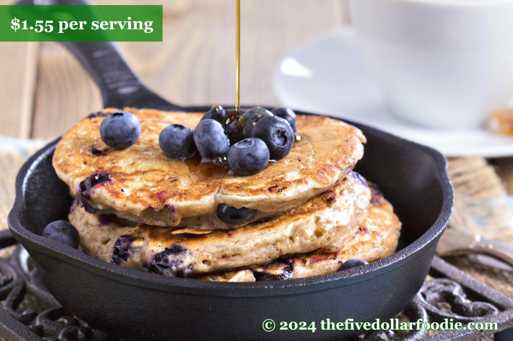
Input: what depth is the golden brown pancake at (197,182) at
A rough figure will do.
Output: Roughly 31 cm from the viewpoint.
Input: Depth estimate for the stack of pancakes, please. A rough figure will do.
Output: The stack of pancakes sits about 31 cm away.
Input: Could you estimate how far the blueberry at (246,123) is from the camera? A rough figure will do.
Output: 33 cm or so.
Input: Report the depth value at the surface at (471,14). A rough figure will do.
Output: It's about 48 cm away.
Input: How far away does the skillet rim sit from the point where this was shot? A rough figure will do.
Output: 28 cm.
Input: How far off is the skillet rim at (232,287) from the stack of pancakes at (192,192)? A rough figure will do.
Output: It comes to 4 cm.
Input: If you measured from the camera, would the surface at (298,252) or the surface at (400,0) be closer?
Output: The surface at (298,252), I think.
Input: From this vantage point, how far off is the surface at (336,239)? A rough figure will do.
Output: 32 cm.
